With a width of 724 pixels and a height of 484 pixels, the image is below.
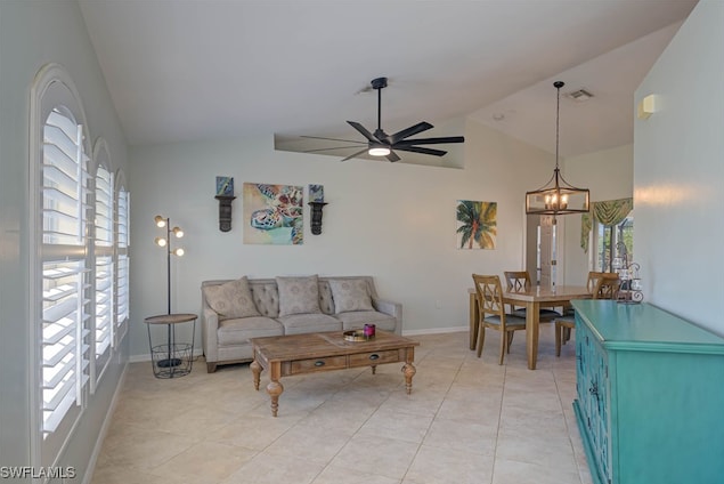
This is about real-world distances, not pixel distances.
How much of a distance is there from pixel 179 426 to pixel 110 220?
5.21ft

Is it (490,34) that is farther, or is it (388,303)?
(388,303)

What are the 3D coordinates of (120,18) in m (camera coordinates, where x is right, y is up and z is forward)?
(-1.29, 1.19, 2.39)

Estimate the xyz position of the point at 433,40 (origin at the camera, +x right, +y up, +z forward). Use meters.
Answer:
(0.56, 1.57, 3.52)

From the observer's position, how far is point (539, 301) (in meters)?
4.87

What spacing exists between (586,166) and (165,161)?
6493 millimetres

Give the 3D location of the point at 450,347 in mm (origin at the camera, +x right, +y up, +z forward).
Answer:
(1154, -1370, 5844)

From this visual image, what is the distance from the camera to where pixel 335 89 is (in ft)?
14.0

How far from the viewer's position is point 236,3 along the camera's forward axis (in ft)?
8.06

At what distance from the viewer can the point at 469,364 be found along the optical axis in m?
5.01

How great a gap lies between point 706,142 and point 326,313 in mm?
4316

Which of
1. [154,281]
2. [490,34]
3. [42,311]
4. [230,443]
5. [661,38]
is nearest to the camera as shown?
[42,311]

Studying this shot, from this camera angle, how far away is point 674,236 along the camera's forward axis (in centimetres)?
277

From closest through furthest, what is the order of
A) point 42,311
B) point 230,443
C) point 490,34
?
1. point 42,311
2. point 230,443
3. point 490,34

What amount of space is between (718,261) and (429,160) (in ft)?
17.1

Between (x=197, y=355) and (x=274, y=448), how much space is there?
9.39 feet

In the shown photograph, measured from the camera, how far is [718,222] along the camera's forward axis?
2.17 metres

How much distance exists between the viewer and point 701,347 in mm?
1905

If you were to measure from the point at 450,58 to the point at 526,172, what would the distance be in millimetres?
4153

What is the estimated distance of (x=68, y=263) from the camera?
1.96m

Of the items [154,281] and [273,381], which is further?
[154,281]

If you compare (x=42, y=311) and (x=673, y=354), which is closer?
(x=42, y=311)

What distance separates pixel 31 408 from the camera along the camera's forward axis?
1.39 meters
